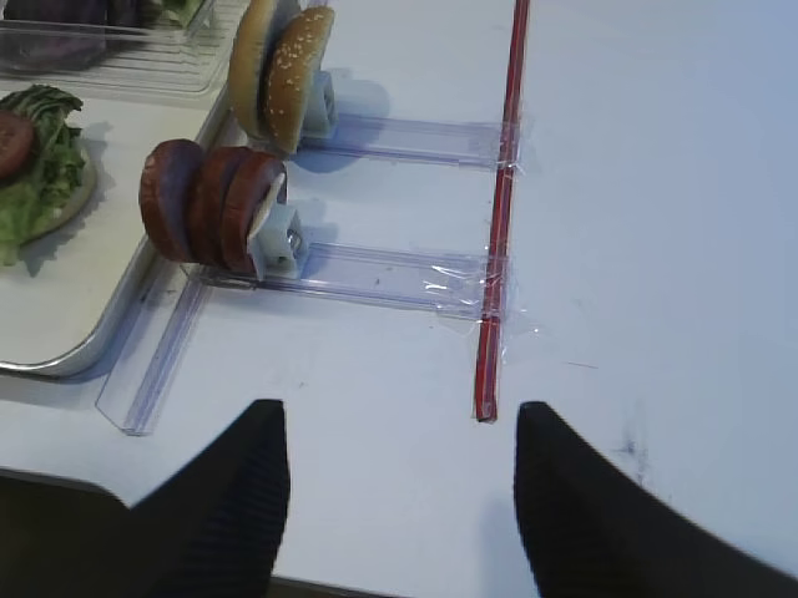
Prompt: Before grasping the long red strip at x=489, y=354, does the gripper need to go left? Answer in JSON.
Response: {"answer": false}

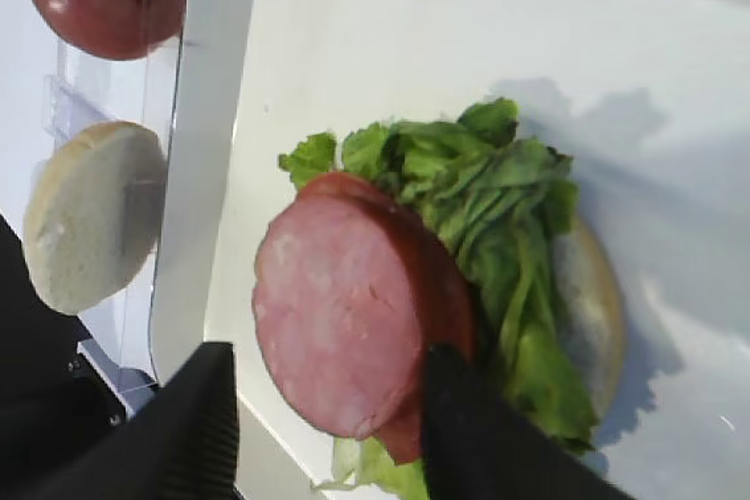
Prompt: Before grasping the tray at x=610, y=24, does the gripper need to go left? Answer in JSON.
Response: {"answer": false}

